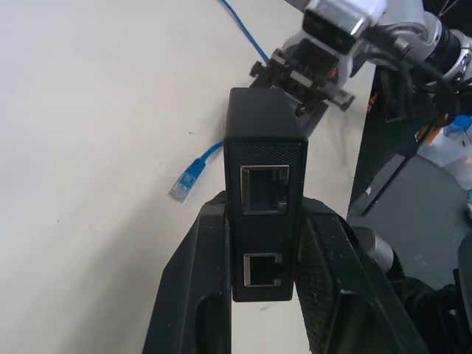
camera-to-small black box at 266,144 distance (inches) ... 3
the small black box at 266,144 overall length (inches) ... 3
